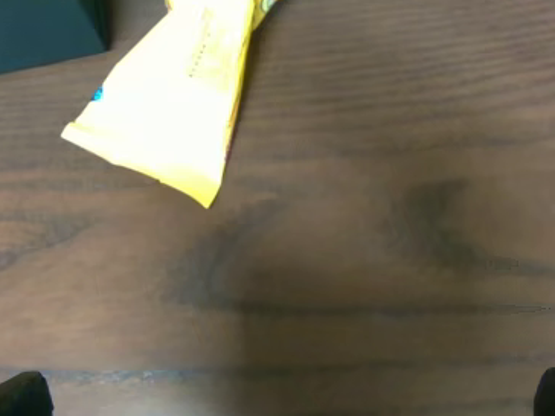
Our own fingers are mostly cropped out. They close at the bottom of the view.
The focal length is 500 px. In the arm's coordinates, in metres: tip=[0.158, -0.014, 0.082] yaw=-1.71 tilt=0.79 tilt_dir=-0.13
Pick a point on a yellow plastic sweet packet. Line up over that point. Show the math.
Yellow plastic sweet packet: at (156, 122)
Where the gripper would land: (287, 410)
Gap right in the picture ≈ -0.054 m
Gap up in the picture ≈ 0.112 m
Picture right, in the arm's axes = (cos(yaw), sin(yaw)) = (cos(-1.71), sin(-1.71)) = (-0.139, -0.990)
Picture up, in the arm's axes = (-sin(yaw), cos(yaw)) = (0.990, -0.139)
Move = gap right × picture right + gap up × picture up = -0.054 × (-0.139, -0.990) + 0.112 × (0.990, -0.139) = (0.118, 0.038) m
New position = tip + move = (0.158, -0.014) + (0.118, 0.038) = (0.276, 0.024) m
Distance to move = √(0.118² + 0.038²) = 0.124 m
Lined up already (within 0.02 m)? 0.124 ≥ 0.02, so no
